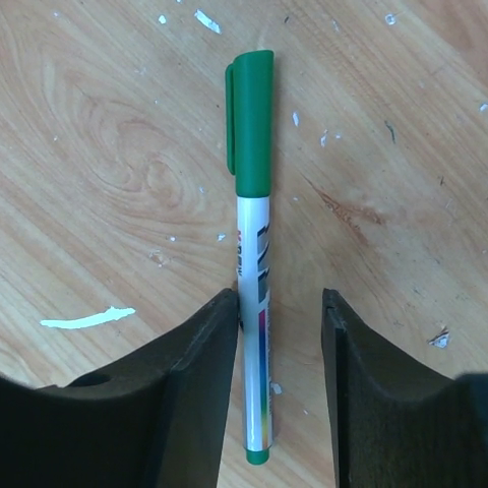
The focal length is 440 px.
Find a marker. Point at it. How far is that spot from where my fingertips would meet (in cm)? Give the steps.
Where the fingertips would meet: at (279, 299), depth ≈ 14.9 cm
Marker: at (251, 68), depth ≈ 12.2 cm
Ahead = object depth - fingertip depth = 12.2 - 14.9 = -2.7 cm
Right of the fingertips ≈ -0.7 cm
Down from the fingertips ≈ -6.8 cm
Straight-line distance = √(ahead² + right² + down²) = √((-2.7)² + (-0.7)² + (-6.8)²) = 7.3 cm
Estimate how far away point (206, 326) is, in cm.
10.5
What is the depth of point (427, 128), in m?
0.137
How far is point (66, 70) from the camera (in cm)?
13.1
